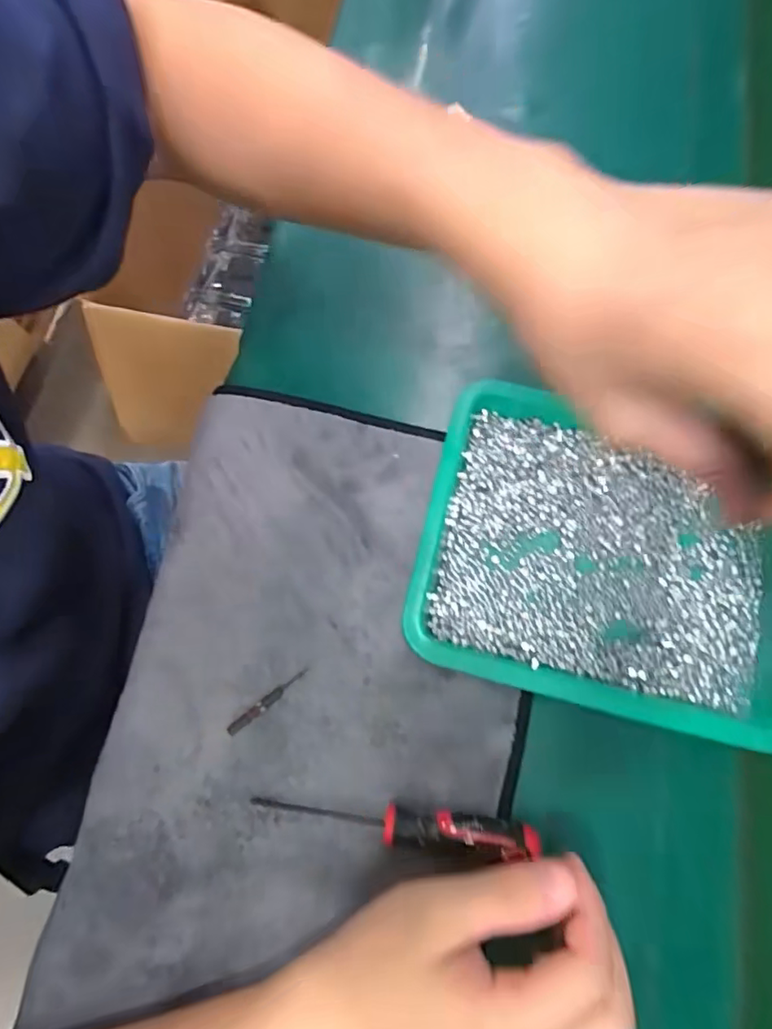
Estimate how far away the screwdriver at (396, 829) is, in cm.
29.0
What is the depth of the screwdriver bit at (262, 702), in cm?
31.5
